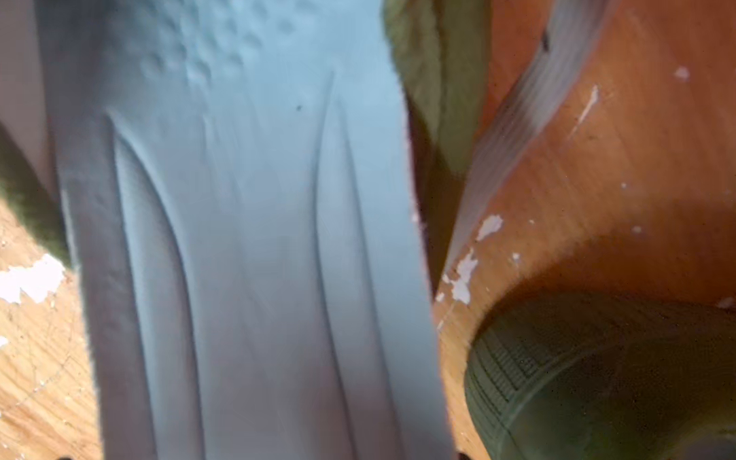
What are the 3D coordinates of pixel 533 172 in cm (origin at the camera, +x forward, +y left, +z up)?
(16.3, -5.0, 1.8)

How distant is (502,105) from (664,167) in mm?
58

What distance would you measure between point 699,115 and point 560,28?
5.4 centimetres

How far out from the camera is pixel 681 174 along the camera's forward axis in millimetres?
173

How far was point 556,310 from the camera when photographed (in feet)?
0.553

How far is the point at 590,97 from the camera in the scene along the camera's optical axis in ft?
0.513

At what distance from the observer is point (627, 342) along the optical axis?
151mm

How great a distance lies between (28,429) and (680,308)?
0.801ft

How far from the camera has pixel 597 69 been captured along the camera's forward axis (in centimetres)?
15.3

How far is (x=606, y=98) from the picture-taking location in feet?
0.517

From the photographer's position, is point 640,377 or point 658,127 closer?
point 640,377

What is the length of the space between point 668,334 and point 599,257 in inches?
1.32

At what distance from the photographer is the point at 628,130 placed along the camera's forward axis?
16.3 cm

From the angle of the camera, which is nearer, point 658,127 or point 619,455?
point 619,455

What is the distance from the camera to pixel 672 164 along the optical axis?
0.171 meters

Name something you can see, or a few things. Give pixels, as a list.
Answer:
- grey insole [245,244]

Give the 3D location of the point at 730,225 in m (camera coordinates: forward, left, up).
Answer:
(0.185, -0.116, 0.002)
